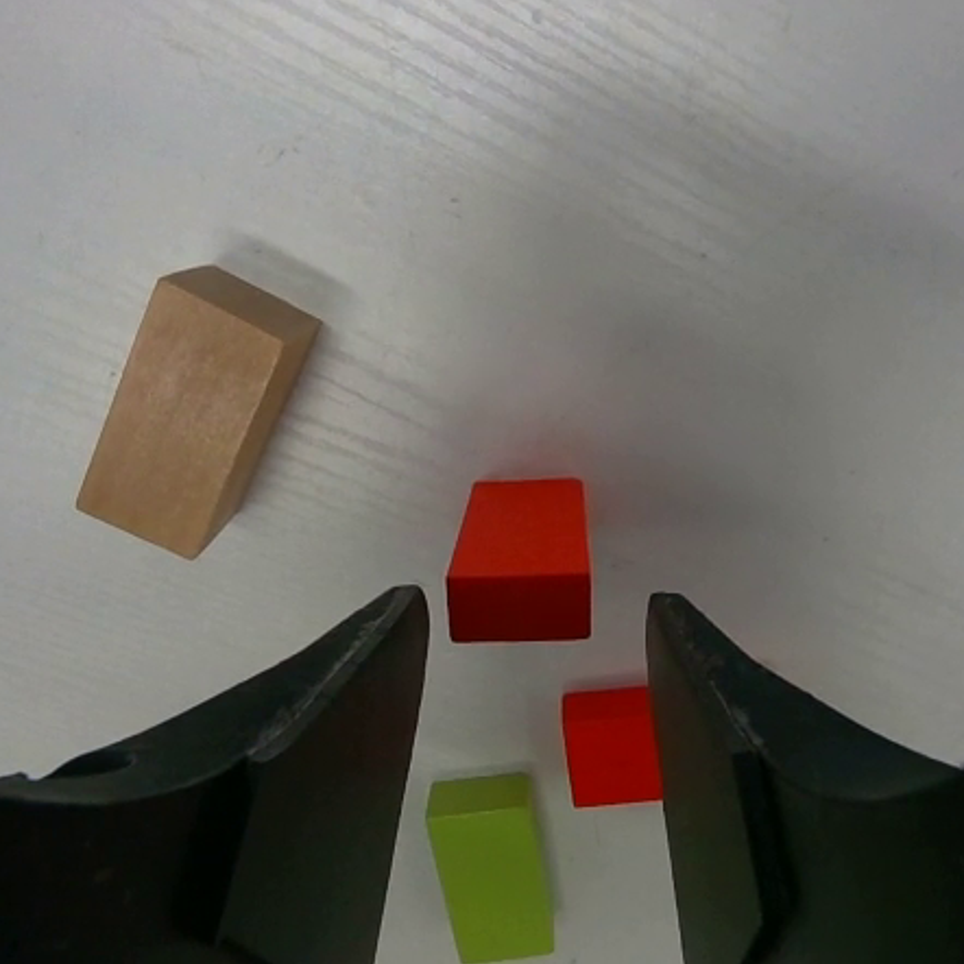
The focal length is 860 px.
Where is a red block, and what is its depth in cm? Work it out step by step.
Location: (522, 559)
Edges: (452, 560), (589, 560)
Size in pixels = 589 - 452 = 137 px
Physical size: about 2.4 cm
Depth = focal length * physical size / size in pixels = 860 * 2.4 / 137 = 15.1 cm
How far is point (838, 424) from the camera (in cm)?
18.4
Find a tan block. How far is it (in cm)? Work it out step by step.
Location: (197, 411)
Edges: (136, 534), (249, 283)
Size in pixels = sqrt((249 - 136)^2 + (534 - 283)^2) = 275 px
Physical size: about 5.3 cm
Depth = focal length * physical size / size in pixels = 860 * 5.3 / 275 = 16.6 cm
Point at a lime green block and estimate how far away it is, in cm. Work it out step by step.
Location: (491, 864)
Edges: (440, 877), (545, 859)
Size in pixels = sqrt((545 - 440)^2 + (877 - 859)^2) = 107 px
Physical size: about 2.7 cm
Depth = focal length * physical size / size in pixels = 860 * 2.7 / 107 = 21.7 cm
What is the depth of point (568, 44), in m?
0.156
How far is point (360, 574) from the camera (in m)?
0.195
